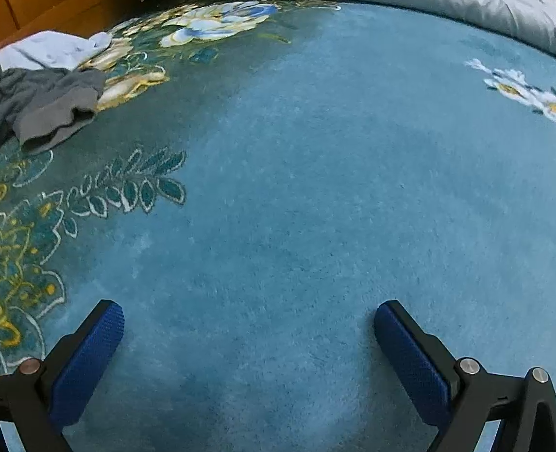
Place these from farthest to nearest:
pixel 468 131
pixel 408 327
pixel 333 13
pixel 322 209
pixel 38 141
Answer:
pixel 333 13
pixel 38 141
pixel 468 131
pixel 322 209
pixel 408 327

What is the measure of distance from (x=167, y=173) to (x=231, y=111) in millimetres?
69

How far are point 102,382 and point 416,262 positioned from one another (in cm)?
14.9

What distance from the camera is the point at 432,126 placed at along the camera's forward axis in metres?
0.175

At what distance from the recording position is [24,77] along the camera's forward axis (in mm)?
256

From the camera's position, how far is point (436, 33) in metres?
0.275

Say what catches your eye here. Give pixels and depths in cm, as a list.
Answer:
- bare blanket (322, 199): 14.8 cm

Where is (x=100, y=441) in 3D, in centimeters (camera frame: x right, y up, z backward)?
(-7.1, -9.2, -8.4)

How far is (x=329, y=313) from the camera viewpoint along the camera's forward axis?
0.376 feet

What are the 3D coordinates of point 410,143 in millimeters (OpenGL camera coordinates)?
(83, 50, -166)

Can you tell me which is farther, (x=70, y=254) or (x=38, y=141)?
(x=38, y=141)

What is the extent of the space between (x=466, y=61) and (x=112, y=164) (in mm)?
348

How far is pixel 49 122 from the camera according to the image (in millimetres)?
221

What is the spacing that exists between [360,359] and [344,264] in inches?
1.65

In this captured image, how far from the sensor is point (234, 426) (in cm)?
9.1

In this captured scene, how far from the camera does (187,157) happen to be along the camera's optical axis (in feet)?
0.582

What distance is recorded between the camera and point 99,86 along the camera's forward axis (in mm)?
270

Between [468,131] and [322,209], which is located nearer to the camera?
[322,209]
